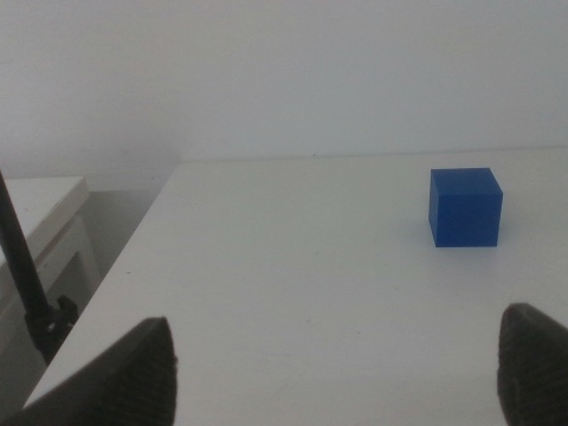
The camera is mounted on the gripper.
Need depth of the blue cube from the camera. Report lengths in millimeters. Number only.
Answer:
441
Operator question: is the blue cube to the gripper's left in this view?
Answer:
no
